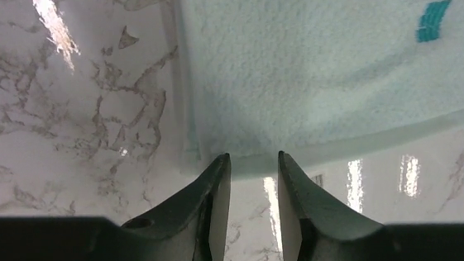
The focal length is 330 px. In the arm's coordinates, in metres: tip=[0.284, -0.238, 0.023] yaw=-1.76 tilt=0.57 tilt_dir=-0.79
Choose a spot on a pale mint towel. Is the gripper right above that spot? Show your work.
Pale mint towel: pixel (337, 41)
Where the gripper would land: (243, 149)
Gap right in the picture: about 0.045 m
Gap up in the picture: about 0.050 m
Picture right, in the arm's axes = (cos(yaw), sin(yaw)) = (cos(-1.76), sin(-1.76)) = (-0.188, -0.982)
Picture up, in the arm's axes = (-sin(yaw), cos(yaw)) = (0.982, -0.188)
Move = gap right * picture right + gap up * picture up = 0.045 * (-0.188, -0.982) + 0.050 * (0.982, -0.188) = (0.041, -0.054) m
New position = tip + move = (0.284, -0.238) + (0.041, -0.054) = (0.325, -0.292) m
Distance to move = sqrt(0.041^2 + (-0.054)^2) = 0.068 m
Lined up (within 0.02 m)? 0.068 >= 0.02, so no
